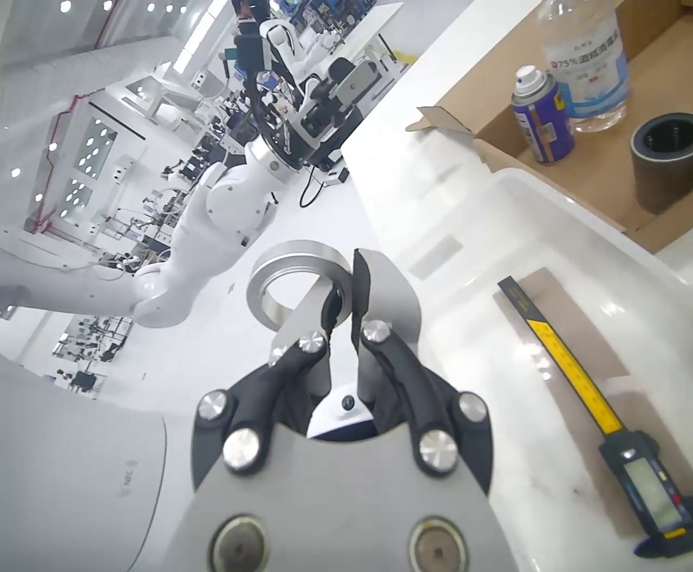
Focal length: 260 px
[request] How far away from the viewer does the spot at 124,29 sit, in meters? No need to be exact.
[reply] Around 3.48 m.
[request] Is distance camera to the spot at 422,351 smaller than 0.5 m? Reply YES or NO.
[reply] YES
